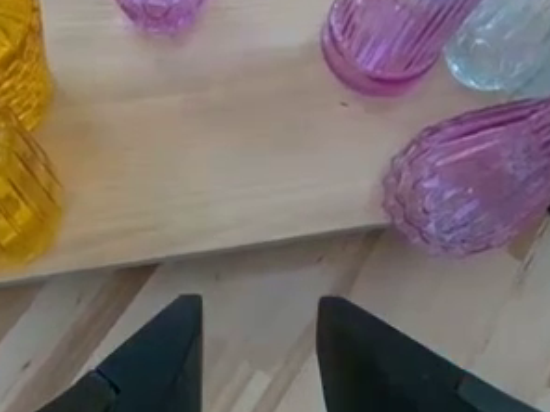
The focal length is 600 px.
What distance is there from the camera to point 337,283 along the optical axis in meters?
0.356

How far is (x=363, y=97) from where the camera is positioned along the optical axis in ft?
1.130

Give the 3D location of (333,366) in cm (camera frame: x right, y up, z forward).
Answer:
(0.9, -2.5, 9.5)

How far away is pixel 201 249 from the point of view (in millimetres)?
302

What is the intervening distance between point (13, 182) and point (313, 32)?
0.197 metres

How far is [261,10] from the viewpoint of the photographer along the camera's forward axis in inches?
13.81

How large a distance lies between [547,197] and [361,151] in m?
0.100

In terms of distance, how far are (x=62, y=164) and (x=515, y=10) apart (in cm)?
23.9

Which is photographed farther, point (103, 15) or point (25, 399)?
point (103, 15)

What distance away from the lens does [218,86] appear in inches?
13.03

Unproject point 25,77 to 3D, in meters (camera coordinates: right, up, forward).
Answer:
(-0.112, 0.058, 0.260)

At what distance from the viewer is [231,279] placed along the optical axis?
13.60 inches

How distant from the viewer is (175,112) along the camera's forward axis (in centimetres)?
32.2

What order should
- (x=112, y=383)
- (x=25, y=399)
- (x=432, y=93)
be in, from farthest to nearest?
(x=432, y=93) → (x=25, y=399) → (x=112, y=383)

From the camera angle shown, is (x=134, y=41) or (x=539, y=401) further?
(x=539, y=401)

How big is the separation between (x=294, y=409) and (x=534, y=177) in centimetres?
17.2

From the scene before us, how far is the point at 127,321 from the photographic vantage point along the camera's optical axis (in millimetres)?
327

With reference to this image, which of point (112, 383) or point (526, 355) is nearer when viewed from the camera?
point (112, 383)

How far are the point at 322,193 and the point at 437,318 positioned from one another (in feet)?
0.352

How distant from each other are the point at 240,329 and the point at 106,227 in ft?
0.318

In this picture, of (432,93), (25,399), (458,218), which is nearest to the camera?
(458,218)

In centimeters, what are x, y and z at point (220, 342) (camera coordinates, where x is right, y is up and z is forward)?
(-3.1, -7.6, 33.3)

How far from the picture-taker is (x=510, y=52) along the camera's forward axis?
0.331 meters
